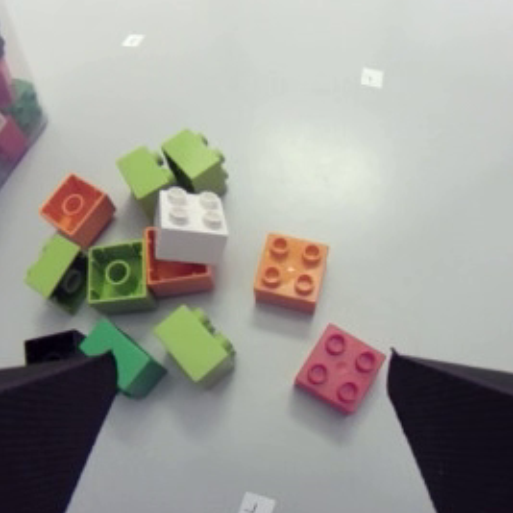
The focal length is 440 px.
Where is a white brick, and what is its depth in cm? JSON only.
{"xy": [189, 214], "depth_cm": 20.0}
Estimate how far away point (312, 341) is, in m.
0.215
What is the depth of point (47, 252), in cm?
21.2
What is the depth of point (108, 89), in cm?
30.1
